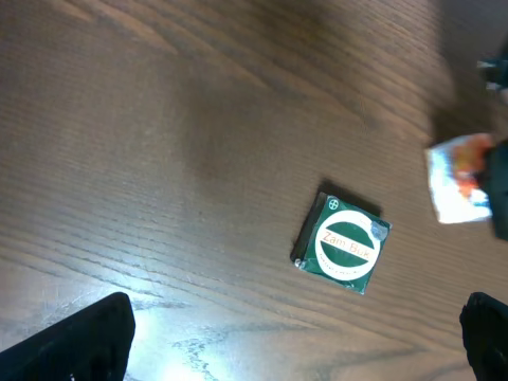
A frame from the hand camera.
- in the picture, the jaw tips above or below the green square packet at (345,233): below
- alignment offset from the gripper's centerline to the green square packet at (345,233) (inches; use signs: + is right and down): 1.6, 3.0
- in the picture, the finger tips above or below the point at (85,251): below
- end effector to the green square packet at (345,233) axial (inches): 6.2
